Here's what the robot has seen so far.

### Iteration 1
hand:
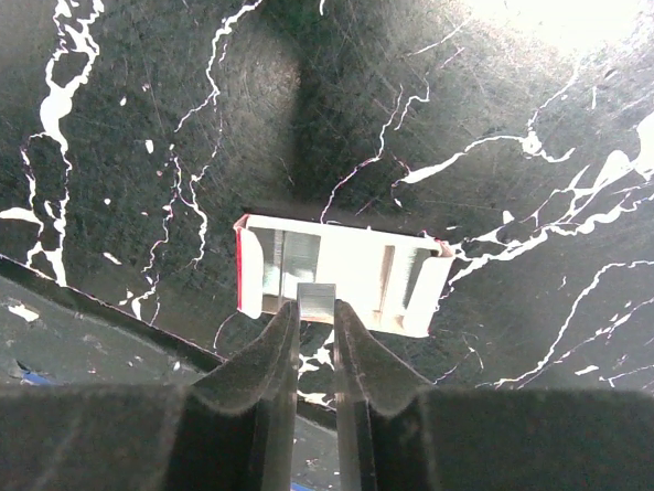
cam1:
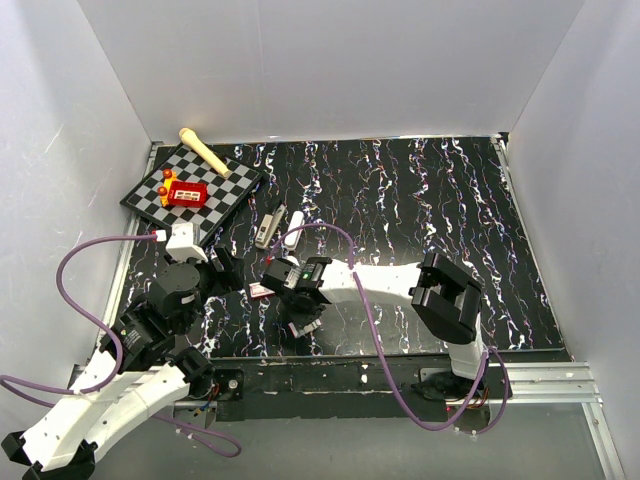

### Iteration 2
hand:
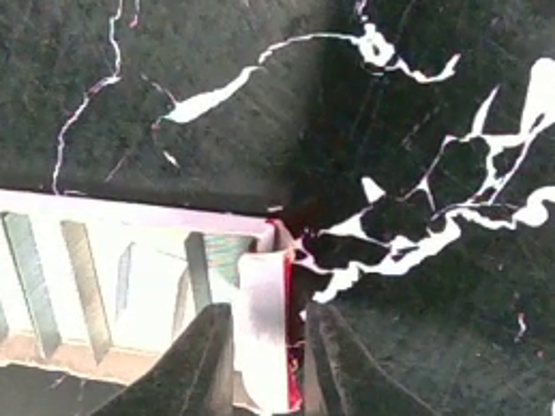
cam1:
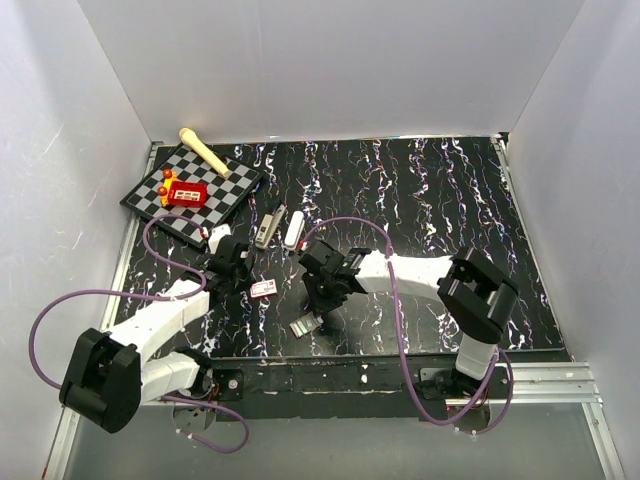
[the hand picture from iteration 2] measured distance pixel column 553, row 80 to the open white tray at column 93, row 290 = 99 millimetres
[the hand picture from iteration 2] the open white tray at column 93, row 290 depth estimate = 173 millimetres
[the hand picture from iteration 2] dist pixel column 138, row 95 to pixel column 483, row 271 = 68 millimetres
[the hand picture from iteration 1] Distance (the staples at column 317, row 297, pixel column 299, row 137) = 54 millimetres
